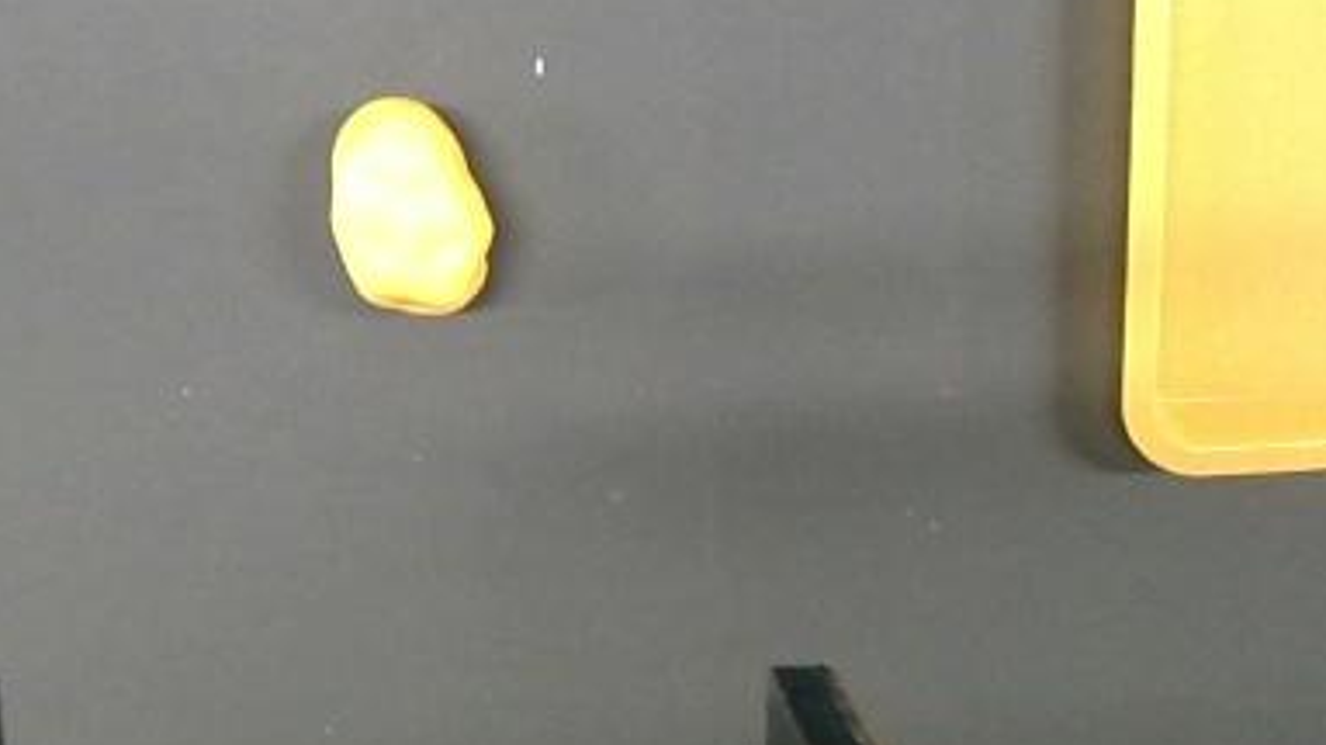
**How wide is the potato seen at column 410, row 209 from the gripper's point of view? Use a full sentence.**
Width-wise, the potato seen at column 410, row 209 comes in at 67 millimetres.

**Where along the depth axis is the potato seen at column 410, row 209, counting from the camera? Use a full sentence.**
Relative to the camera, the potato seen at column 410, row 209 sits at a depth of 560 millimetres.

